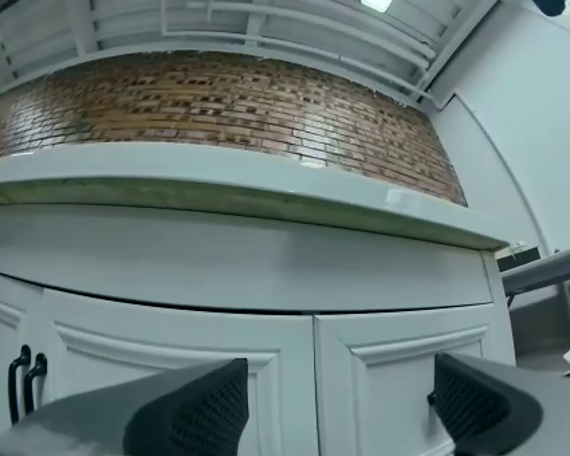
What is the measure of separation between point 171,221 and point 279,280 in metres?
0.119

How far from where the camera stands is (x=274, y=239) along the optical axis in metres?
0.199

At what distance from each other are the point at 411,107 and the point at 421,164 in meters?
0.768

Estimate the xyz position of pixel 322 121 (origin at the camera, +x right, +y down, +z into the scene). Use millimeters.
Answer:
(188, -607, 1083)

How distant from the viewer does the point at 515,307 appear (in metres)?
0.497

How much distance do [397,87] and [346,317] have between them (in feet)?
7.025

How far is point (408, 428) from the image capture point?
0.397 feet

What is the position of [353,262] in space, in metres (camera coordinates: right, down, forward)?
(0.069, 0.035, 0.197)

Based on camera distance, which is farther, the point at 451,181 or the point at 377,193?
the point at 451,181

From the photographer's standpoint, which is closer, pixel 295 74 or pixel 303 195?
pixel 303 195

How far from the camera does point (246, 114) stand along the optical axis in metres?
1.015

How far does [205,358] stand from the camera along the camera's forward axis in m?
0.139

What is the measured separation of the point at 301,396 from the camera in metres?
0.135

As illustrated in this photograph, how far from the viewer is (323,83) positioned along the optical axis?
51.39 inches

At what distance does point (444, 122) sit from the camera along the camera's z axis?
1280mm

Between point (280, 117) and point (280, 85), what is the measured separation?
1.181 feet

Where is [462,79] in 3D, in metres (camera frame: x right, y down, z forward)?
(1.326, -1.295, 1.076)

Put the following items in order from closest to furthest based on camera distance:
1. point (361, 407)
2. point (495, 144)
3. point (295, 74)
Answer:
point (361, 407) → point (495, 144) → point (295, 74)

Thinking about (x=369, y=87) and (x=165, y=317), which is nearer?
(x=165, y=317)

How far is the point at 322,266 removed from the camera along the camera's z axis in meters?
0.191

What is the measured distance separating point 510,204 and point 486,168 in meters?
0.319

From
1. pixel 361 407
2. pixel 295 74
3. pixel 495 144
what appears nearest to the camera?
pixel 361 407

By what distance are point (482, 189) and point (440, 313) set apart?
1.382 metres
